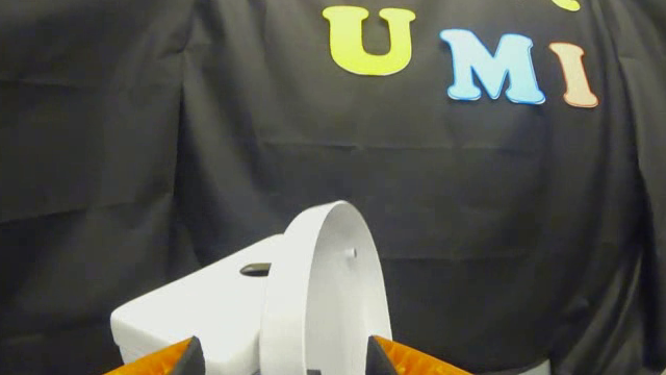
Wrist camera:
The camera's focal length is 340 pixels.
Which is nearer to us in this shot, the cloth wall located at (34, 126) or the spot at (360, 111)?
cloth wall located at (34, 126)
